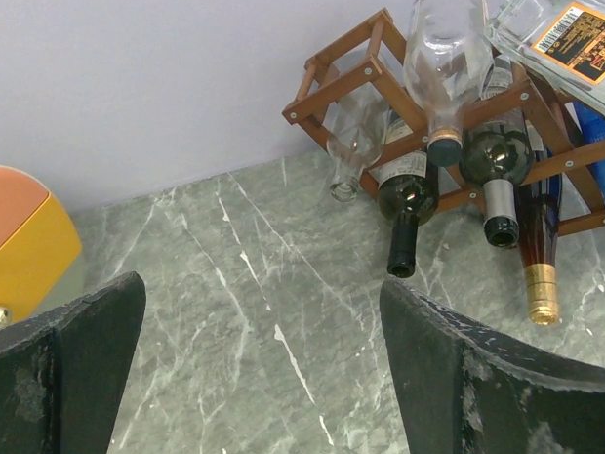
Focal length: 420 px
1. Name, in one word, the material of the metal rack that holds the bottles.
Wood
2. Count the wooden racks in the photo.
One wooden rack
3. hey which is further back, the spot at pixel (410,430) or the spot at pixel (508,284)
spot at pixel (508,284)
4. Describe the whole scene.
A grey marble-patterned surface with pale veins meets a plain light wall. At the upper right, several glass bottles lie in a rack with a clear container above them, and a yellow and orange object sits at the left edge. Two dark gripper fingers reach in from the bottom.
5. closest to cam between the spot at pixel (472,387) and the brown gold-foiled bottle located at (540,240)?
spot at pixel (472,387)
